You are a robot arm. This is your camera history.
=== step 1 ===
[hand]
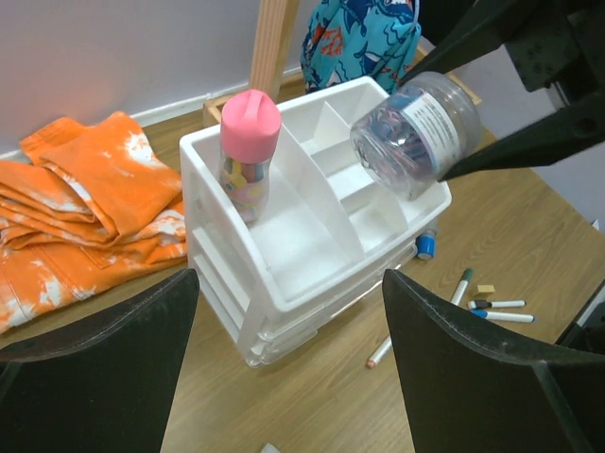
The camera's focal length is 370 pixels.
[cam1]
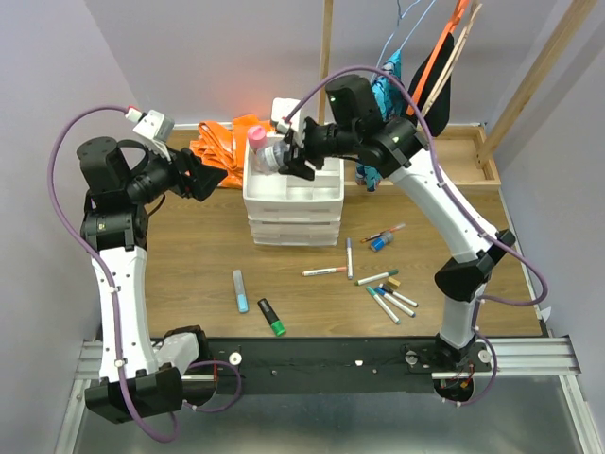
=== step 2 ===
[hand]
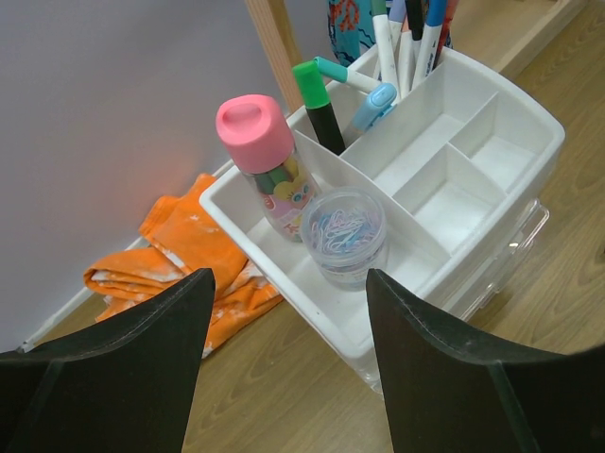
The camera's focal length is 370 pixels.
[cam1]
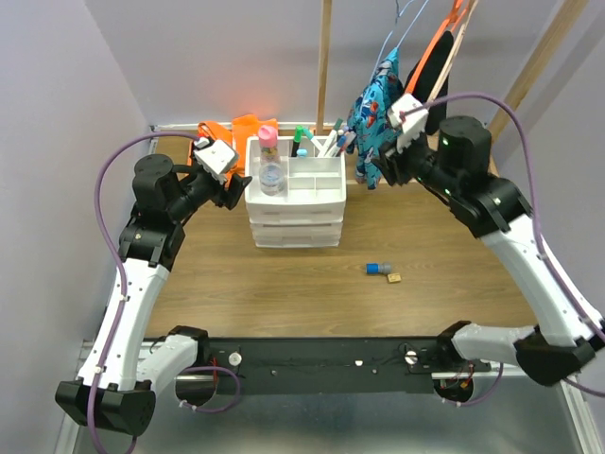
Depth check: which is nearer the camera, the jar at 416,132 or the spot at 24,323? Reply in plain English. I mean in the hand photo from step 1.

The jar at 416,132, it seems.

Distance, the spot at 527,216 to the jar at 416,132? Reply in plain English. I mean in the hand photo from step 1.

I'd say 67.3 cm.

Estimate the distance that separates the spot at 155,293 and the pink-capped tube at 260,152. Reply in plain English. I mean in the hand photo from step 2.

It comes to 36.9 cm.

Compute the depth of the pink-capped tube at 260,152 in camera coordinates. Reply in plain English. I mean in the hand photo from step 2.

22.4 cm from the camera.

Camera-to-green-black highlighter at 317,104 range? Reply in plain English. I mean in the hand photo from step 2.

The depth is 28.6 cm.

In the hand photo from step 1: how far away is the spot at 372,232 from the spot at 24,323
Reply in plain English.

Around 43.4 cm, point to point.

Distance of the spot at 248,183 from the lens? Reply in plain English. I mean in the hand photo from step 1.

That's 29.6 cm.

